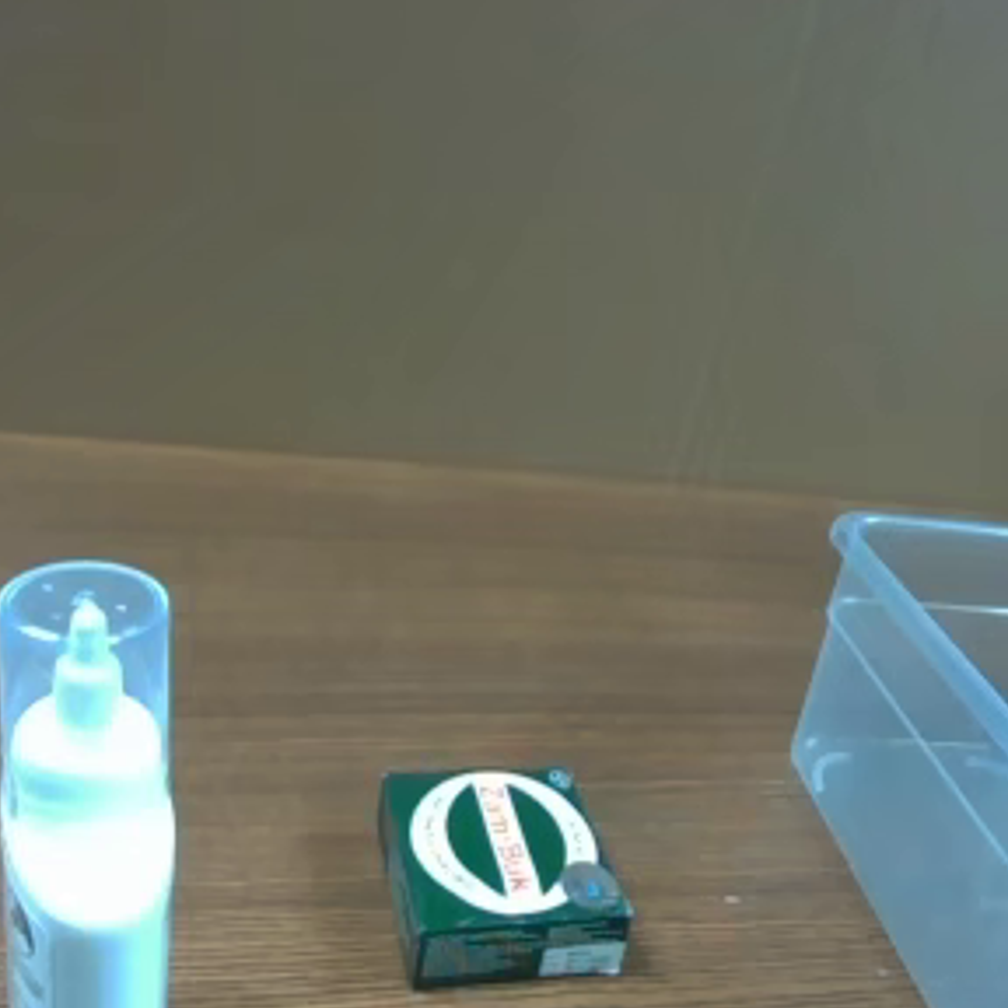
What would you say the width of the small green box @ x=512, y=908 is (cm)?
6.3 cm

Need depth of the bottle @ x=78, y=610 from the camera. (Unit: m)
0.207 m

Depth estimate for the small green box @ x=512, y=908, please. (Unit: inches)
12.4 in

